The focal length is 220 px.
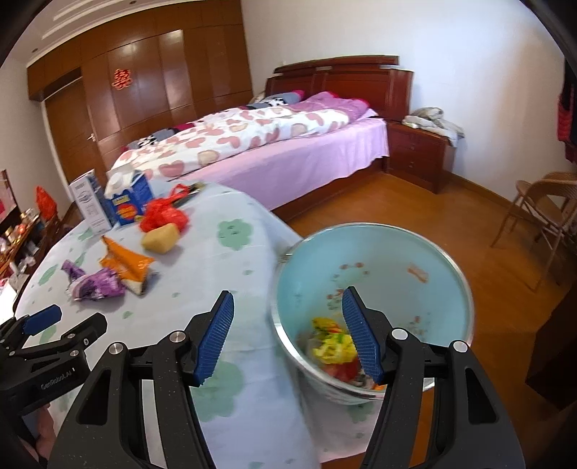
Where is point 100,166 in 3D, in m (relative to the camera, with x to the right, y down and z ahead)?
(-2.848, -1.076, 2.417)

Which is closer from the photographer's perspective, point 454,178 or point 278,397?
point 278,397

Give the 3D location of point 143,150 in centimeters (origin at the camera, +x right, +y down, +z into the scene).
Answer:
(-90.4, -55.0, 113.1)

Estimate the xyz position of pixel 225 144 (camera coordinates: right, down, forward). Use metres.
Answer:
(-0.297, -0.461, 1.020)

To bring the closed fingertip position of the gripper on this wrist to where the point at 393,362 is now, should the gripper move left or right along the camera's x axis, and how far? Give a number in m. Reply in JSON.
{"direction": "right", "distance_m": 0.036}

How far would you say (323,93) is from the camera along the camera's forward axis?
172.0 centimetres

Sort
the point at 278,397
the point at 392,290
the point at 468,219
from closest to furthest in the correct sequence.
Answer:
the point at 278,397
the point at 392,290
the point at 468,219

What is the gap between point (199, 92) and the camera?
8.936ft

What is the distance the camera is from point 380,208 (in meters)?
1.361

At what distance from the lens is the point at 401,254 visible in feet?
0.923

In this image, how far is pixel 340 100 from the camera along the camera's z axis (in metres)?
1.567

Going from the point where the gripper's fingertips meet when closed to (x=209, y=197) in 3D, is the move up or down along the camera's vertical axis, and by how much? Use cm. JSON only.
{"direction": "up", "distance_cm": 10.3}

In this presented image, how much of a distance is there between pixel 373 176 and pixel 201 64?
10.000ft

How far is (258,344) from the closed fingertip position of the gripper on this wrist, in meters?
0.068

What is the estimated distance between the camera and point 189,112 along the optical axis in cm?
280.0

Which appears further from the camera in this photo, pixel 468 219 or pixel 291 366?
pixel 468 219

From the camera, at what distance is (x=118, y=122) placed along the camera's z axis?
86.20 inches

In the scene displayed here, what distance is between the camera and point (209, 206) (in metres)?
0.336

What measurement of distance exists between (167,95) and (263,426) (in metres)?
3.647

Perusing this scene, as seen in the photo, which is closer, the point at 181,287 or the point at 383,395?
the point at 383,395

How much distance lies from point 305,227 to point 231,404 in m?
1.191

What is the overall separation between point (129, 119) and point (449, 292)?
3.636 m

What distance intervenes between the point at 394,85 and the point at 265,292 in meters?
1.979

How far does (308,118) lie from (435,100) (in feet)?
4.005

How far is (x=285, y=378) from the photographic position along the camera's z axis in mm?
177

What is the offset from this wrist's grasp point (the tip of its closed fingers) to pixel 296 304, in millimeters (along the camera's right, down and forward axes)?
(14, 53, 156)

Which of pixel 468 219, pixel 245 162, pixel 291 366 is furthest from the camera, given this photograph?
pixel 468 219
